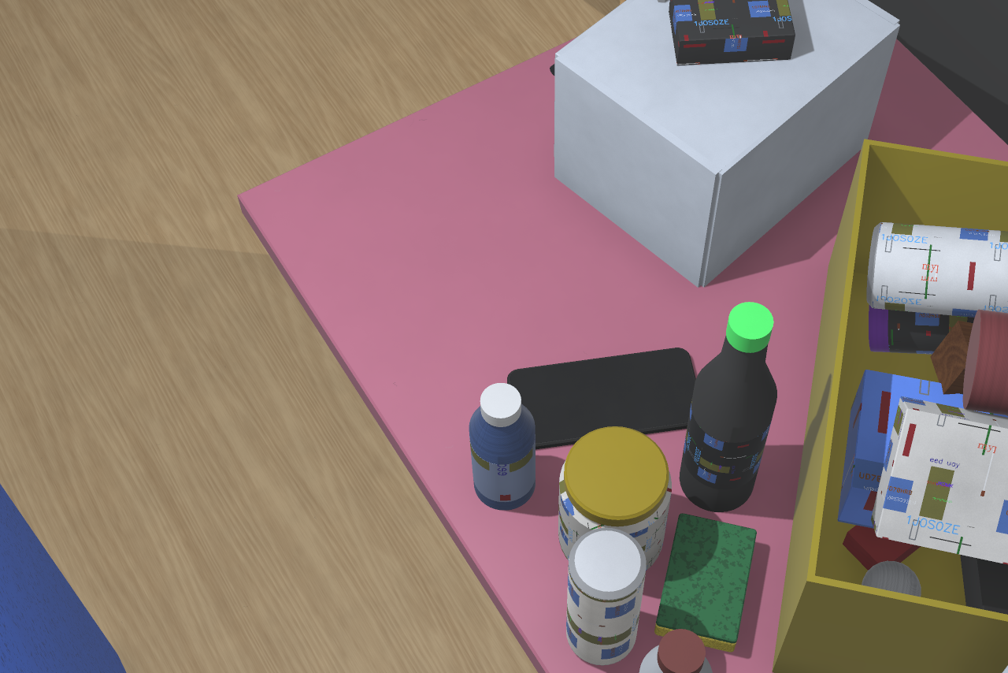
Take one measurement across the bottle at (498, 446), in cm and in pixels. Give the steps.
True size ≈ 4.8 cm
Edge pixels: (470, 446), (535, 446)
Size in pixels = 535 − 470 = 65 px
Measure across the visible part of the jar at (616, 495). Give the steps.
True size ≈ 8.0 cm
Edge pixels: (559, 488), (669, 503)
Size in pixels = √((669 − 559)² + (503 − 488)²) = 111 px
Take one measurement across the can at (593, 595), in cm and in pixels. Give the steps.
True size ≈ 5.1 cm
Edge pixels: (567, 595), (641, 597)
Size in pixels = √((641 − 567)² + (597 − 595)²) = 74 px
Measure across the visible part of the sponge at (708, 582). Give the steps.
True size ≈ 6.0 cm
Edge pixels: (666, 574), (746, 591)
Size in pixels = √((746 − 666)² + (591 − 574)²) = 82 px
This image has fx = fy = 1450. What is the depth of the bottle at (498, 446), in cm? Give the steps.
Depth = focal length × true size / size in pixels = 1450 × 4.8 / 65 = 107.1 cm
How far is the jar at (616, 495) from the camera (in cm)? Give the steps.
Depth = focal length × true size / size in pixels = 1450 × 8.0 / 111 = 104.5 cm
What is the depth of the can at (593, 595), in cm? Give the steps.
Depth = focal length × true size / size in pixels = 1450 × 5.1 / 74 = 99.9 cm
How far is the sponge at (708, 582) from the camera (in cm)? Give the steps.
Depth = focal length × true size / size in pixels = 1450 × 6.0 / 82 = 106.1 cm
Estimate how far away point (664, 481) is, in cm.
104.7
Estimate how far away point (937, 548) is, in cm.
100.4
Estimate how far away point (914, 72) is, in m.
1.402
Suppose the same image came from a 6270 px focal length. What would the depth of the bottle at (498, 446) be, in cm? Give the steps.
Depth = focal length × true size / size in pixels = 6270 × 4.8 / 65 = 463.0 cm
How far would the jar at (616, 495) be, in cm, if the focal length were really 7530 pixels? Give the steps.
Depth = focal length × true size / size in pixels = 7530 × 8.0 / 111 = 542.7 cm
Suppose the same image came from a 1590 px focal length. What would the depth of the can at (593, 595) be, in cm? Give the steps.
Depth = focal length × true size / size in pixels = 1590 × 5.1 / 74 = 109.6 cm
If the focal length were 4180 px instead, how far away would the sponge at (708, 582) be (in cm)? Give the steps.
Depth = focal length × true size / size in pixels = 4180 × 6.0 / 82 = 305.9 cm
